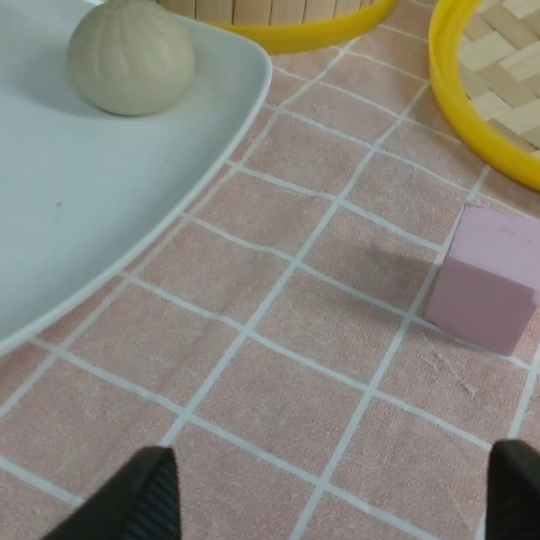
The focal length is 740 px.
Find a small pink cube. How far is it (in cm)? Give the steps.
Location: (493, 276)
Edges: (469, 342), (517, 216)
Size in pixels = sqrt((517 - 469)^2 + (342 - 216)^2) = 135 px
True size ≈ 4.8 cm
Depth = focal length * true size / size in pixels = 740 * 4.8 / 135 = 26.3 cm
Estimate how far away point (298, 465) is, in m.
0.227
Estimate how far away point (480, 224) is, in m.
0.263
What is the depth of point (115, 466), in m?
0.218
